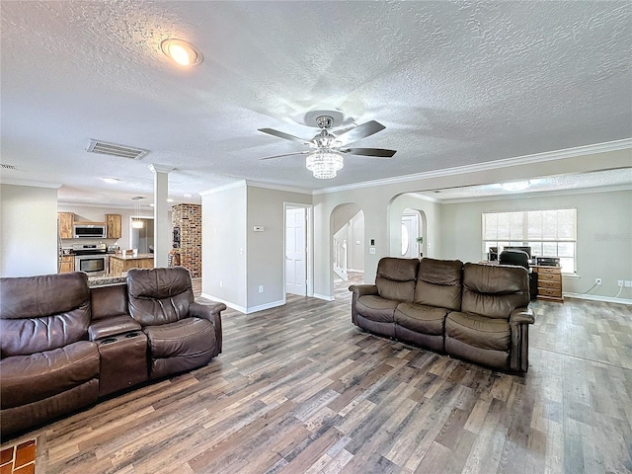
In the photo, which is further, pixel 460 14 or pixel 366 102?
pixel 366 102

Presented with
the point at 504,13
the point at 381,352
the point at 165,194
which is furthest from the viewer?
the point at 165,194

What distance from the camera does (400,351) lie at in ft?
11.5

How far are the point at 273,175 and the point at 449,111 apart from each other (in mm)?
3009

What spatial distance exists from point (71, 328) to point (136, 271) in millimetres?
852

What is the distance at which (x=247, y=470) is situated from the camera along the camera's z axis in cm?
173

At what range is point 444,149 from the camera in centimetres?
337

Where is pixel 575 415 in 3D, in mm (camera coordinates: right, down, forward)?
(2098, 1443, 2234)

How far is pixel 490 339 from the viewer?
2957 millimetres

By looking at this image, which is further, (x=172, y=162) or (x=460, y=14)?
(x=172, y=162)

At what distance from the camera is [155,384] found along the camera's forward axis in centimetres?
272

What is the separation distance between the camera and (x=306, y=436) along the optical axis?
201 cm

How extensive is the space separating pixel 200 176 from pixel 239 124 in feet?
8.36

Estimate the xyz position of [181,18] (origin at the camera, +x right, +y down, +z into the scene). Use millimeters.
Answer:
(-643, -1044, 1317)

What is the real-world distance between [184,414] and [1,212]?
5.75m

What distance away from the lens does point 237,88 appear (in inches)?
76.9

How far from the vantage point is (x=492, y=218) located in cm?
738

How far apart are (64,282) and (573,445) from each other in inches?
177

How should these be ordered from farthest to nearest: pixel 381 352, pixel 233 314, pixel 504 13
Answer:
pixel 233 314
pixel 381 352
pixel 504 13

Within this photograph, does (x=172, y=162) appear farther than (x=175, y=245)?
No

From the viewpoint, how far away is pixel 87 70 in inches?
68.4

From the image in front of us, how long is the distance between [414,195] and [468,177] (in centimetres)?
273

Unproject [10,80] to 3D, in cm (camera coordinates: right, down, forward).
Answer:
(-201, -103, 182)
